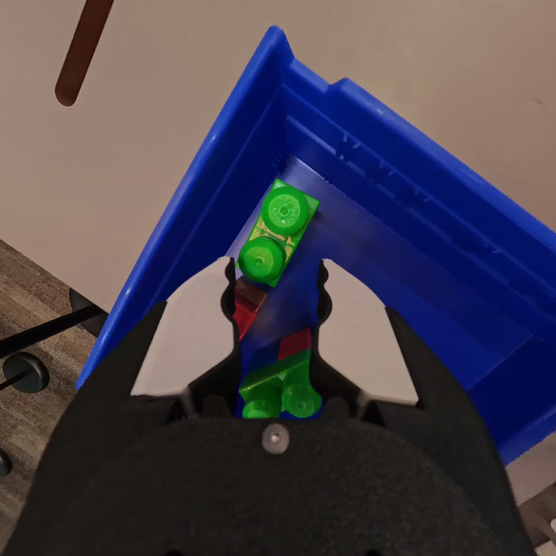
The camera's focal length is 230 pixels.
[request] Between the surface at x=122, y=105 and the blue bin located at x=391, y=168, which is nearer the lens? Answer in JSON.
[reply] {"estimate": "blue bin located at x=391, y=168"}
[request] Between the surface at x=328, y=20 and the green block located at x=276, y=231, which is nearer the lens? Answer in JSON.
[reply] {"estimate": "green block located at x=276, y=231"}
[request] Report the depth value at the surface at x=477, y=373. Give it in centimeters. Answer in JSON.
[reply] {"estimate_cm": 21.5}
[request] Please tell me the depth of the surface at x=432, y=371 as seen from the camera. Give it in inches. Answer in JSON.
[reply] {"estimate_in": 2.7}
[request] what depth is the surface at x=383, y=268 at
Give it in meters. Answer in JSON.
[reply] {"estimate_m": 0.204}
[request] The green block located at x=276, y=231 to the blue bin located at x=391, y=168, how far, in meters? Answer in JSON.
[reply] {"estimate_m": 0.067}
